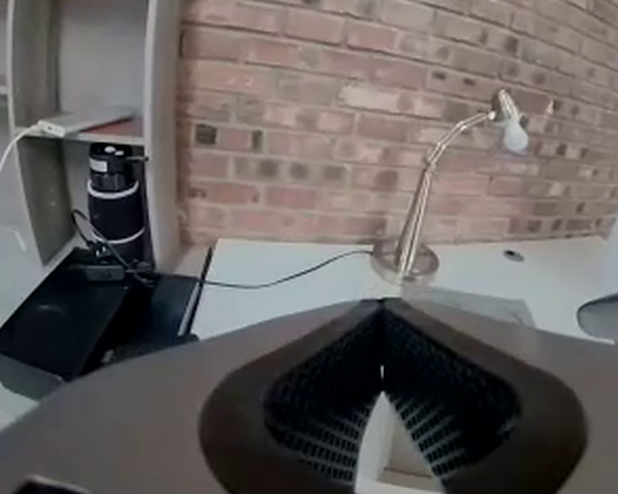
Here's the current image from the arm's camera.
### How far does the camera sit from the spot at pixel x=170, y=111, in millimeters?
518mm

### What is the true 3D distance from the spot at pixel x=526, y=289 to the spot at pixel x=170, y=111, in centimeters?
82cm

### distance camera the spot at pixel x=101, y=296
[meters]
0.46m

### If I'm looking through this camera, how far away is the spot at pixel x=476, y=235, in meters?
0.77m

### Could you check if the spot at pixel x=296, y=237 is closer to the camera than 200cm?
Yes

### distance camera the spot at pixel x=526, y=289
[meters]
0.63m

